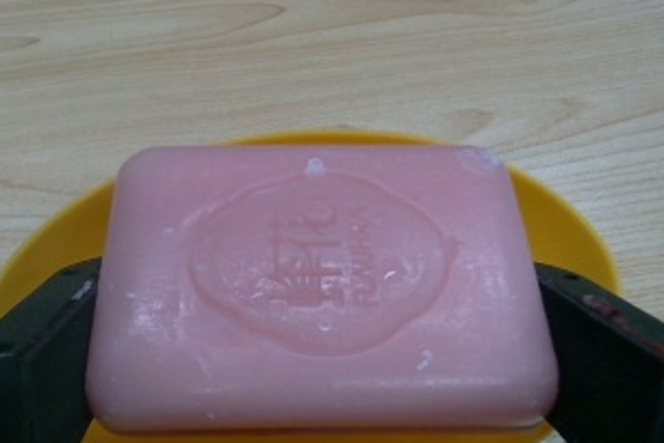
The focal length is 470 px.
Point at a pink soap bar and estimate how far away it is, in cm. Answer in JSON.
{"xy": [320, 302], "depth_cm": 7.5}
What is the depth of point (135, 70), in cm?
18.1
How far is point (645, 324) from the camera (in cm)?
6.9
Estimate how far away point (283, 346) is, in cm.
7.2
